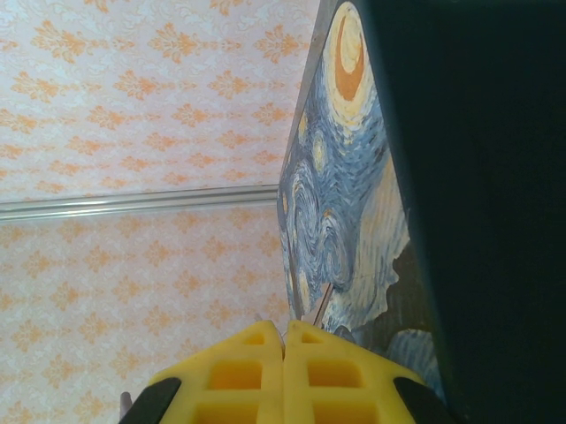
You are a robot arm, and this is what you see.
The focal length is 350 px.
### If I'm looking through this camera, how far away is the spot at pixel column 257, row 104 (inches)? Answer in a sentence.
From the viewpoint of this photo, the spot at pixel column 257, row 104 is 20.8 in away.

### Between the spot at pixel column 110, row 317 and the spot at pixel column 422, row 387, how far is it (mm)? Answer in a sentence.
The segment joining the spot at pixel column 422, row 387 and the spot at pixel column 110, row 317 has a length of 771 mm.

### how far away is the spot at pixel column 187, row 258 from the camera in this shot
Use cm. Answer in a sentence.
Seen from the camera, the spot at pixel column 187, row 258 lies at a depth of 76.1 cm.

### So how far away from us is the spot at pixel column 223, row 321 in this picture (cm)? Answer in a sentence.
The camera is separated from the spot at pixel column 223, row 321 by 72.1 cm.

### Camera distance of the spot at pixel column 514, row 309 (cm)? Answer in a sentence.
The spot at pixel column 514, row 309 has a depth from the camera of 6.9 cm.

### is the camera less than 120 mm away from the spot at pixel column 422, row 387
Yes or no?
yes

